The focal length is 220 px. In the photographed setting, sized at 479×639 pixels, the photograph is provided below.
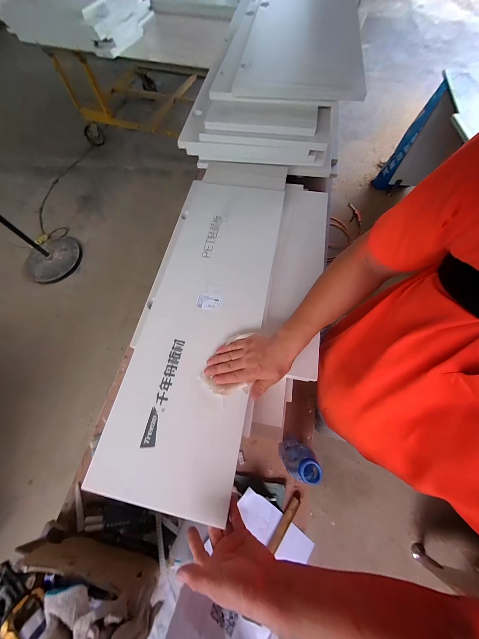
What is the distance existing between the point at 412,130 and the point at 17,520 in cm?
345.0

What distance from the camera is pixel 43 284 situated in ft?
5.919

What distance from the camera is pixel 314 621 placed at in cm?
26.7

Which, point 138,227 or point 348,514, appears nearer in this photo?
point 348,514

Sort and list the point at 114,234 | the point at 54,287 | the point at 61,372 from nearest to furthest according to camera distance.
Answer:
the point at 61,372
the point at 54,287
the point at 114,234

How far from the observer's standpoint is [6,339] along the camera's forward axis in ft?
6.157

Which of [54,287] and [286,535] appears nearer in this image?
[286,535]

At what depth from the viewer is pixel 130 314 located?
1.535 metres

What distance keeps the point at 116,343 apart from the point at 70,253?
986 millimetres

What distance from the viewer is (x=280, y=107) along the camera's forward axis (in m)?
0.635

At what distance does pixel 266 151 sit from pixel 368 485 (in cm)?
159.1

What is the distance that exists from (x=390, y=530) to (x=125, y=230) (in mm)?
2711

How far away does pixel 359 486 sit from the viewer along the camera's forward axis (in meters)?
1.167

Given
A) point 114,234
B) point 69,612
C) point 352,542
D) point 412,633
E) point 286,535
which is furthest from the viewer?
point 114,234

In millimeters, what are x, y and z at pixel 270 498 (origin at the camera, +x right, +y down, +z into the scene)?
(74, 433, 529)

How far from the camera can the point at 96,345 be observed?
1519 mm

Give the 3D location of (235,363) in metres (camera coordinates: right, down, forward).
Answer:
(-0.009, 0.089, 0.444)

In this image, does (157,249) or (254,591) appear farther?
(157,249)

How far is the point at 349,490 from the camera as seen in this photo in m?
1.168

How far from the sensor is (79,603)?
0.352m

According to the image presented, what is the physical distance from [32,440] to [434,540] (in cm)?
232.4

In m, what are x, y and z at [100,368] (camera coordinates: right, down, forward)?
(-0.935, 0.328, 1.473)

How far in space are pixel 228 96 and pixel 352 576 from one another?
3.612 feet
